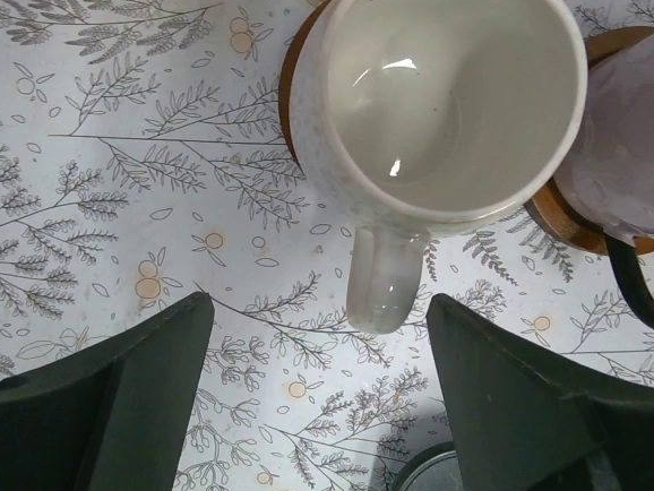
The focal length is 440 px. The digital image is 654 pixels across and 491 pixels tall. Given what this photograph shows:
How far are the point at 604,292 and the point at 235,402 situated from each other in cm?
20.4

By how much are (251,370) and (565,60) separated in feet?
0.630

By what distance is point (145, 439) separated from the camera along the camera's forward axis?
0.318 feet

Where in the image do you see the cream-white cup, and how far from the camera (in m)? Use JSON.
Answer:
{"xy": [452, 84], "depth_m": 0.182}

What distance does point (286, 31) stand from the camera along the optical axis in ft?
0.691

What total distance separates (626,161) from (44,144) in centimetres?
25.2

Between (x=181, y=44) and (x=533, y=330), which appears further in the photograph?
(x=533, y=330)

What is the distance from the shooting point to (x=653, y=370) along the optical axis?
0.773ft

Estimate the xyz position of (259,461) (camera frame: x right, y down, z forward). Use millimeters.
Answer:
(-36, 117, 237)

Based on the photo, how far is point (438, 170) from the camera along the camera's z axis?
200 mm

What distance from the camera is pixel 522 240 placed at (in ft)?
0.739

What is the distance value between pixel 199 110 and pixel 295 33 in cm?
5.9

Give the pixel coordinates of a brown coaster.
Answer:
(285,95)

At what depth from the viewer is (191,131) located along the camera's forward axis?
0.215 m

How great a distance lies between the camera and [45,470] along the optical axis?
0.064 metres

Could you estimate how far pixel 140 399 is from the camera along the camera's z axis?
95 millimetres

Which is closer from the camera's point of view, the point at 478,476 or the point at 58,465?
the point at 58,465

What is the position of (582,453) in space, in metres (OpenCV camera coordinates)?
(0.036, 0.030, 0.061)

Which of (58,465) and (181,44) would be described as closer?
(58,465)

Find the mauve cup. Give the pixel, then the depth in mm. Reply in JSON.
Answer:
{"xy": [633, 140], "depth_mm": 148}
